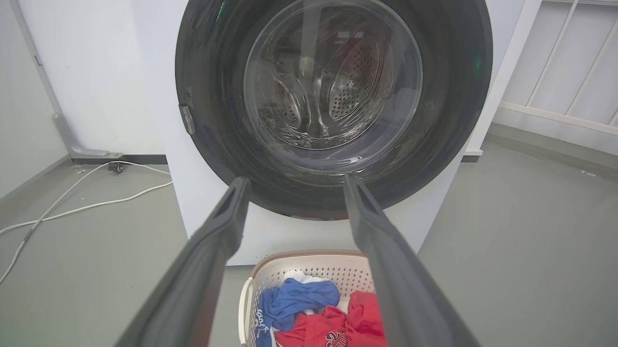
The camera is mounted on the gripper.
From where this photo was taken, how far away is the door located at (454, 96)? Round it.
I'd estimate 39 centimeters.
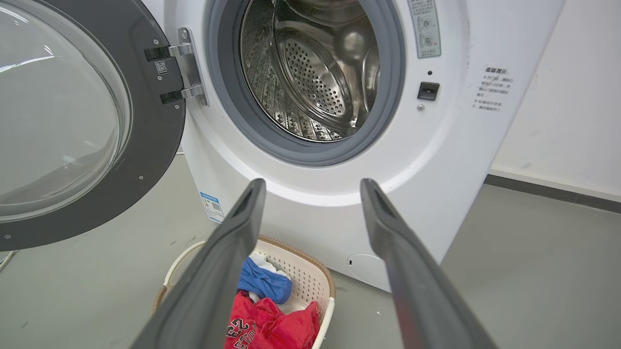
From where this photo was taken, how far away is the hinge located at (187, 68)? Round it.
I'd estimate 44 centimeters.
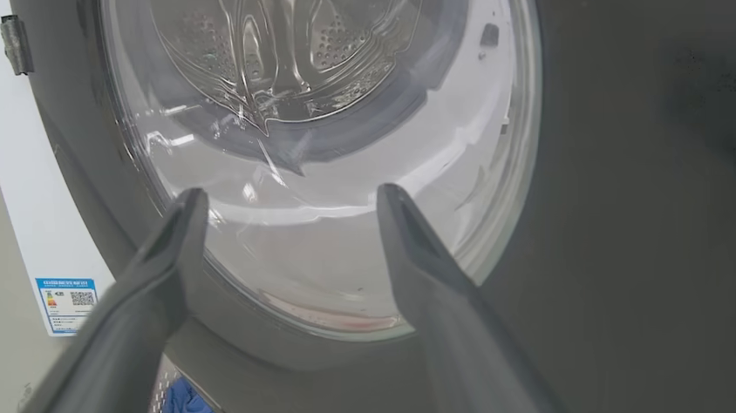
From where this photo was taken, how far away is the point at (68, 281)? Round it.
I'd estimate 50 centimeters.
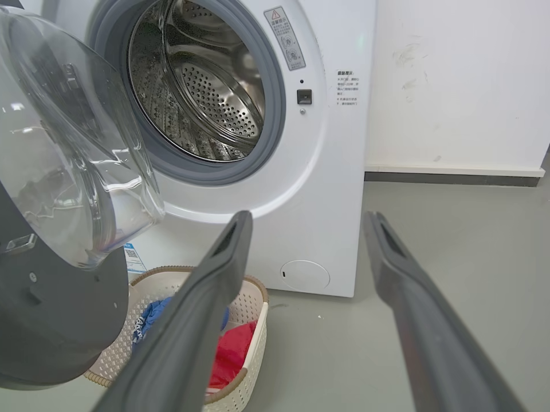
From where this photo was taken, how far away is the steel drum located at (213, 97)? Round it.
I'd estimate 87 centimeters.
